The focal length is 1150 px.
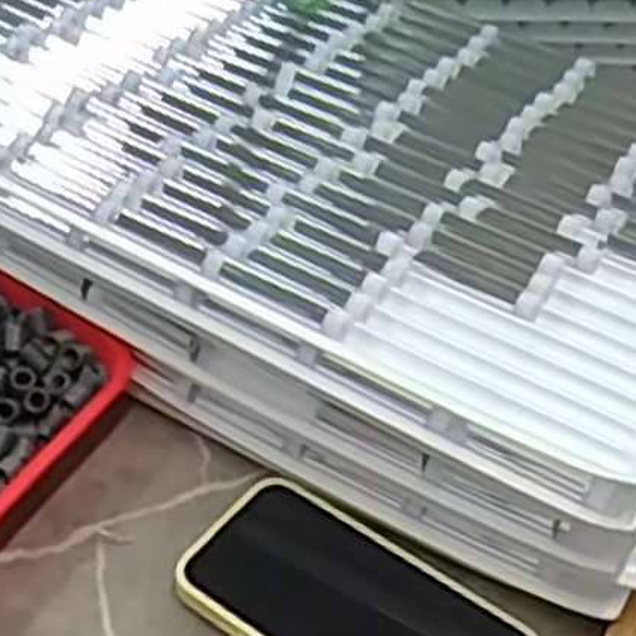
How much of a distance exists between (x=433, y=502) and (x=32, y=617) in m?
0.179

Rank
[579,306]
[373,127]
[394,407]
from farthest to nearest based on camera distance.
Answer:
[373,127] > [579,306] > [394,407]

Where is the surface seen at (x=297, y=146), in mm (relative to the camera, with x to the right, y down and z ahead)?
(-11, -91, 610)

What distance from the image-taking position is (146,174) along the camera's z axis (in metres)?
0.575

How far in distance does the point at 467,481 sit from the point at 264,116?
247mm

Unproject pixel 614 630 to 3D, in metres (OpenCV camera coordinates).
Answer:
(0.123, 0.130, 0.477)

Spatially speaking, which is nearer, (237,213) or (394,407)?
(394,407)

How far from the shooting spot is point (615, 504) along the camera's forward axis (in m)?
0.450

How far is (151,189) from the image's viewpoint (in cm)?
56.7

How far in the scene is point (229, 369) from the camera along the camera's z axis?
21.43 inches

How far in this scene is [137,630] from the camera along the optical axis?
495 millimetres

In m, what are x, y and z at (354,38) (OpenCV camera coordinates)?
(0.023, -0.172, 0.700)

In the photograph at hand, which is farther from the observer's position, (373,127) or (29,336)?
(373,127)

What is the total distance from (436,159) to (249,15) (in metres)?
0.180

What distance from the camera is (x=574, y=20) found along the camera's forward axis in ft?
2.504

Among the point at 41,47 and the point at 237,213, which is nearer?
the point at 237,213

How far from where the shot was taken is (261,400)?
0.535 meters

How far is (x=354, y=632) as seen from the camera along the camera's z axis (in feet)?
1.858

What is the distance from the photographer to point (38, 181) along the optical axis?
0.564 meters

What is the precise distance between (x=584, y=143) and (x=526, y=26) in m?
0.163

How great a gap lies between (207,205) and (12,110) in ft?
0.412

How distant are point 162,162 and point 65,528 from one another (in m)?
0.187

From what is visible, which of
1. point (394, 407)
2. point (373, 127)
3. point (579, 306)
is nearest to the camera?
point (394, 407)
